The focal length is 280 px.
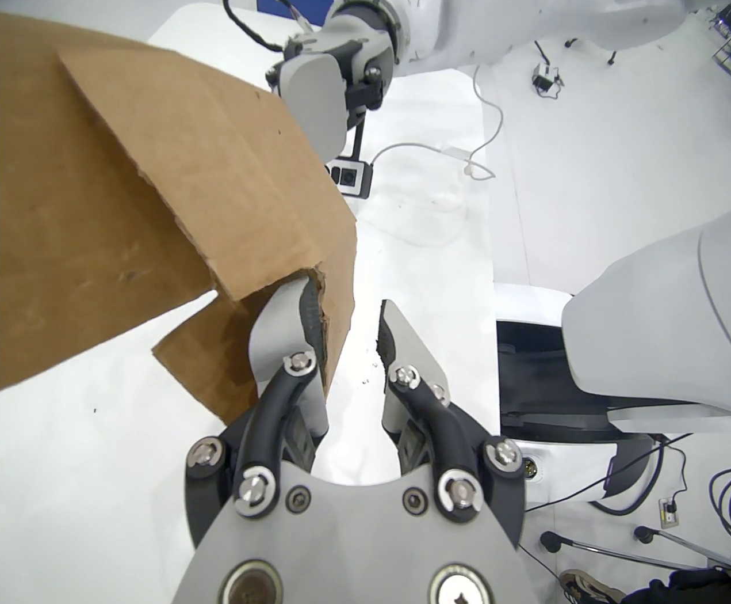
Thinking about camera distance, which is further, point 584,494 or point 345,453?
point 584,494

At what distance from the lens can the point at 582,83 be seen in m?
2.241

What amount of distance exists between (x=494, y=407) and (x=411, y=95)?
1.735 ft

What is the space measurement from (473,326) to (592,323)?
0.175 m

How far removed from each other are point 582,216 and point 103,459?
2.100 meters

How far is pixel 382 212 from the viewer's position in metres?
0.380

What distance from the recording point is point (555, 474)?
2.126 feet

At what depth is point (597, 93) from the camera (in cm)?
224.1

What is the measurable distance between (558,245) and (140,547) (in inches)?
70.21

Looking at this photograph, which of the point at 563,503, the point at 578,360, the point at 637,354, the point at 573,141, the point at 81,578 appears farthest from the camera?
the point at 573,141

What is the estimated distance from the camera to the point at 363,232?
14.21 inches

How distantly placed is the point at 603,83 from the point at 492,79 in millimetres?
1364

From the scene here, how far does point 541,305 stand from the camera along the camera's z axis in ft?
2.643

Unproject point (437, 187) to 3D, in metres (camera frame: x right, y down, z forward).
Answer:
(0.109, -0.173, 0.421)

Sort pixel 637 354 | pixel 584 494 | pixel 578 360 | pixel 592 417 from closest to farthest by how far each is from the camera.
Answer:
pixel 637 354
pixel 578 360
pixel 584 494
pixel 592 417

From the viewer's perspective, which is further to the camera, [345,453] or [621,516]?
[621,516]

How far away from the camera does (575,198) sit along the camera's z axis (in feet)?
5.295

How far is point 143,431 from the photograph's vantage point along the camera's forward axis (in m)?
0.229

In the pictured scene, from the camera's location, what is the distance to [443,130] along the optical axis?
0.474m

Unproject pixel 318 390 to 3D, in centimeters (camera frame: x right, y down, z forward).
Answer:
(-1.5, 2.8, 8.6)

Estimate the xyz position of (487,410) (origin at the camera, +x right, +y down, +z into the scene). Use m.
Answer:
(0.137, 0.122, 0.309)

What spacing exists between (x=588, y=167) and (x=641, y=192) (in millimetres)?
466

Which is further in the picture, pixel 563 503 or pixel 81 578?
pixel 563 503
